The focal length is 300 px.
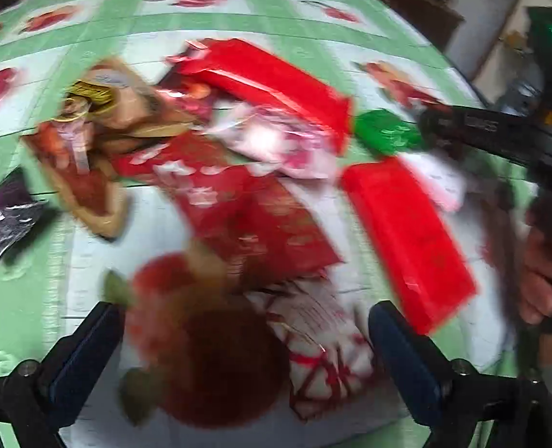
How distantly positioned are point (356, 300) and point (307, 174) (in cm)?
6.6

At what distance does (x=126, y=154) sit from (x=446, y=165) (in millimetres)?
196

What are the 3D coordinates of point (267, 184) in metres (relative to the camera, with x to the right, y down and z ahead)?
(-0.004, -0.017, 0.130)

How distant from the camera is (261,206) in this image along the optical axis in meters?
0.12

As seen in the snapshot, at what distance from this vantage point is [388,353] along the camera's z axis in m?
0.09

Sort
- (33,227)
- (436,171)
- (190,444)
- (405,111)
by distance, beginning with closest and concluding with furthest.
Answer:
(190,444) → (33,227) → (436,171) → (405,111)

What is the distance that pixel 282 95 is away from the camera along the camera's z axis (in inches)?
6.74

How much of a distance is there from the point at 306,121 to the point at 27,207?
158 mm

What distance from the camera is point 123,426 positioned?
0.09 meters

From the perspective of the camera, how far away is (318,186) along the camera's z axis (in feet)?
0.55

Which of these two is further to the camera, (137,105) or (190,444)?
(137,105)

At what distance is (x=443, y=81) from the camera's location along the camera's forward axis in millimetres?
312

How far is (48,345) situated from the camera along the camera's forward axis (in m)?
0.09

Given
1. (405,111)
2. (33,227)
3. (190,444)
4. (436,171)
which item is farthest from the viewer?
(405,111)

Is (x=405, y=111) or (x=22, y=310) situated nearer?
(x=22, y=310)

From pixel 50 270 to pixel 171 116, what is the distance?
100mm

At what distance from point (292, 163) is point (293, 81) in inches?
2.95

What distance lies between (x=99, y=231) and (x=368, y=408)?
0.14 metres

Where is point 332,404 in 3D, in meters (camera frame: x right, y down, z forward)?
(0.026, 0.076, 0.109)

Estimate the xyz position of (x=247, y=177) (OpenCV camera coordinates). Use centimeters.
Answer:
(-1.2, -1.9, 12.0)

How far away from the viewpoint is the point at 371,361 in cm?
12.2

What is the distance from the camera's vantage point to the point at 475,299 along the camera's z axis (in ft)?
0.50

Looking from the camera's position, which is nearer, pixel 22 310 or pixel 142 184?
pixel 22 310
